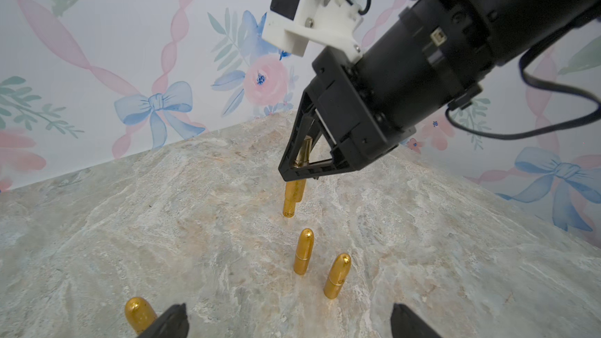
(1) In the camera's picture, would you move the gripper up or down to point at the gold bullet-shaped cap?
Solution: down
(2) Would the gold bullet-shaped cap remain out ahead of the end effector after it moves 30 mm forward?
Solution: Yep.
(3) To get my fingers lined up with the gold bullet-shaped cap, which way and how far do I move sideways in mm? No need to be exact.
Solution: left: 127
